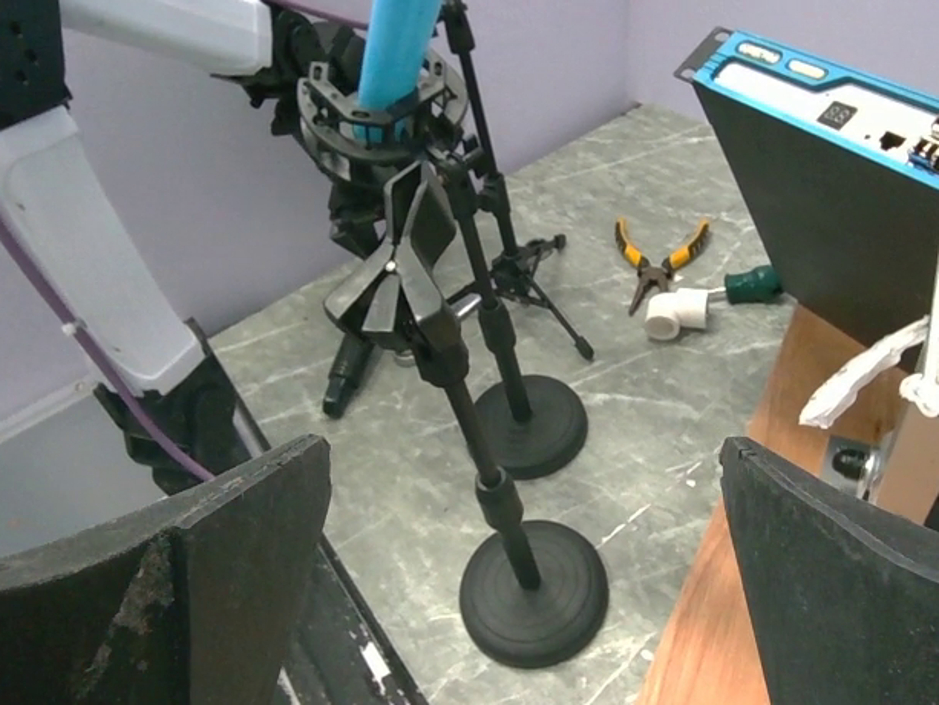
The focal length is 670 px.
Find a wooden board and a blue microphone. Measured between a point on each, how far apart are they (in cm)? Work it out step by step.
Wooden board: pixel (703, 696), depth ~ 41.6 cm
Blue microphone: pixel (397, 68), depth ~ 37.7 cm
Offset in the image plane ~ 42.0 cm
Depth offset = 41.6 - 37.7 = 3.9 cm
Total distance = sqrt(offset in the image plane**2 + depth offset**2) = sqrt(42.0**2 + 3.9**2) = 42.2 cm
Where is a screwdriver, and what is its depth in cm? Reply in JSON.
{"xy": [752, 287], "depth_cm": 65.6}
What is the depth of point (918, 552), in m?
0.080
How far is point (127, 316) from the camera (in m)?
0.451
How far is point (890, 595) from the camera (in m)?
0.074
